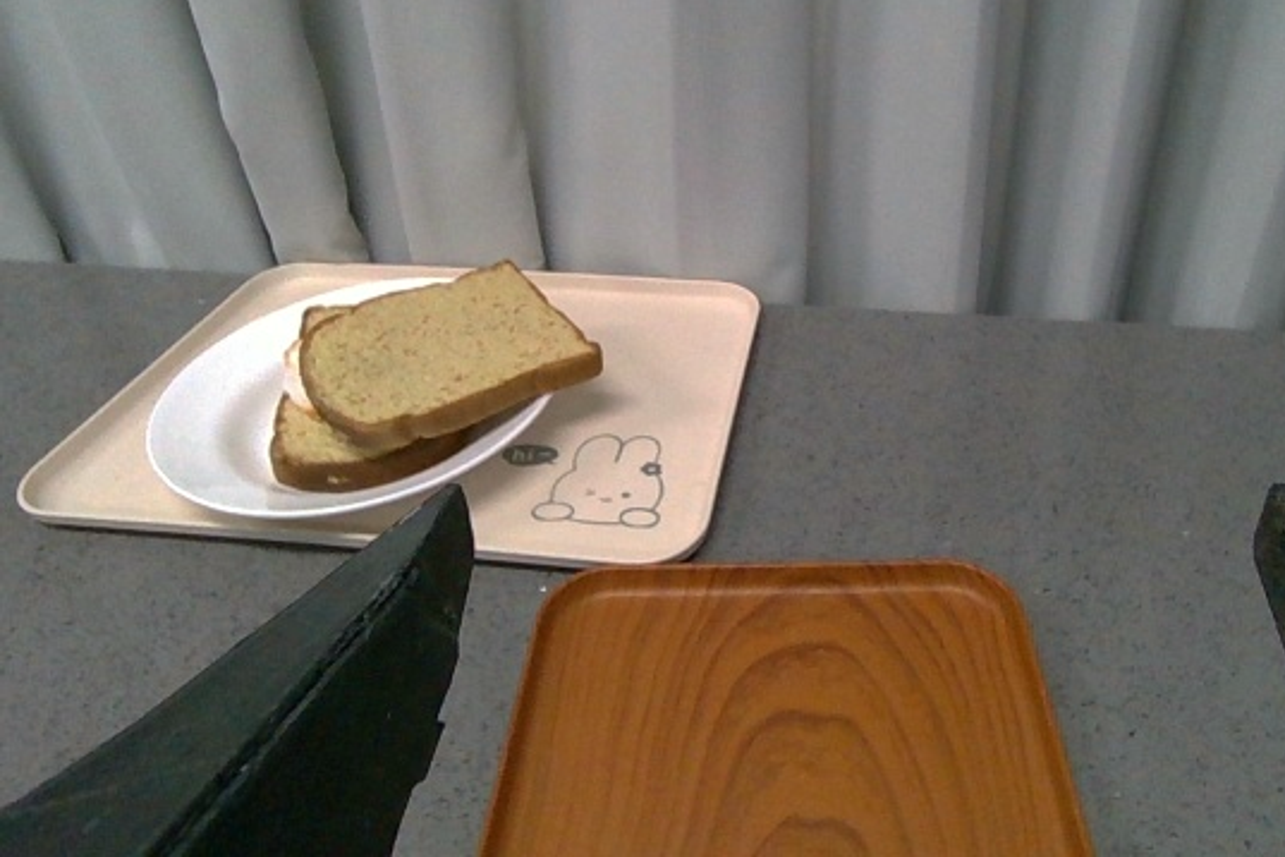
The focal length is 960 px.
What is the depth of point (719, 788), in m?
0.375
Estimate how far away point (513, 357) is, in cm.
51.7
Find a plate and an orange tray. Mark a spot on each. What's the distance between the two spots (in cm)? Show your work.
Plate: at (209, 424), depth ≈ 57.3 cm
Orange tray: at (848, 707), depth ≈ 40.5 cm
Offset across the image ≈ 38.5 cm
Depth offset = 57.3 − 40.5 = 16.8 cm
Straight-line distance = √(offset across the image² + depth offset²) = √(38.5² + 16.8²) = 42.0 cm
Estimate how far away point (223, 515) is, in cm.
51.0
